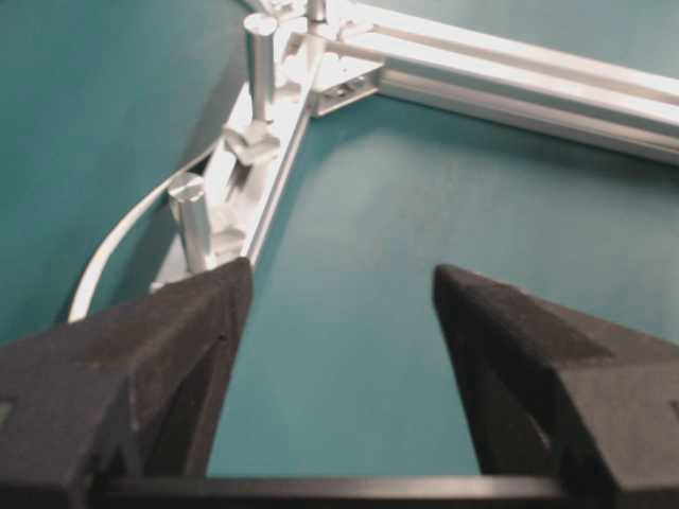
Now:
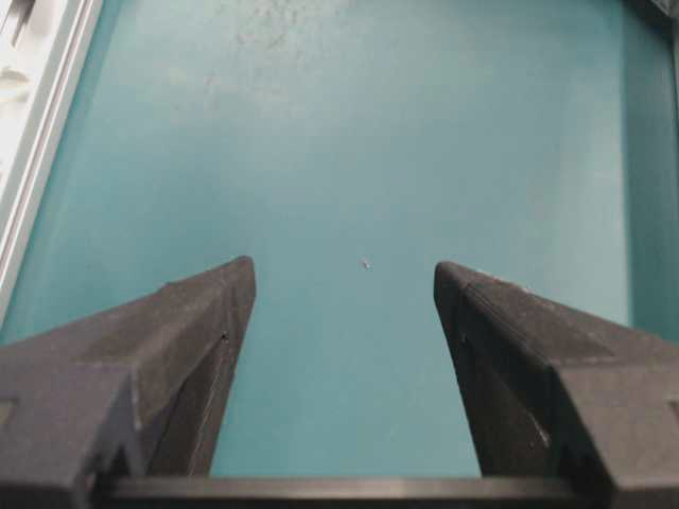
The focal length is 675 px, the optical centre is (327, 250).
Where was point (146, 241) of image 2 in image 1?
[317, 380]
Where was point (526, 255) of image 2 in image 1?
hidden
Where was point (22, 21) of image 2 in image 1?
[235, 185]
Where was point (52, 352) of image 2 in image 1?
on the gripper
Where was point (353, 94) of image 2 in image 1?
[495, 269]
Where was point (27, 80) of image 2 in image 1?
[244, 237]
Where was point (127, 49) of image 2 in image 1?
[306, 212]
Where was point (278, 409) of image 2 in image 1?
out of view
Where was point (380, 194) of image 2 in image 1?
hidden
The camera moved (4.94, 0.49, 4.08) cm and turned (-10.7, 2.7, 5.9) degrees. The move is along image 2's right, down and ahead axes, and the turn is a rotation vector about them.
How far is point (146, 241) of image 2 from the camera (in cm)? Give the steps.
Match in image 1: (317, 380)
Lens distortion: small
Without the rotation = (317, 380) rotated by (10.7, -2.7, -5.9) degrees = (292, 255)
Shift in x = 292 - 146 = 146 px
Pixels from centre = 292 - 327 = -35 px
Depth = (focal length * move right - pixels from centre * move ahead) / shift = (675 * 4.94 - (-35) * 4.08) / 146 = (3334.5 - (-142.8)) / 146 = 3477.3 / 146 = 23.8 cm
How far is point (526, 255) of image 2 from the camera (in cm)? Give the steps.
Match in image 1: hidden, so can't triangulate
Estimated depth ~ 24.8 cm
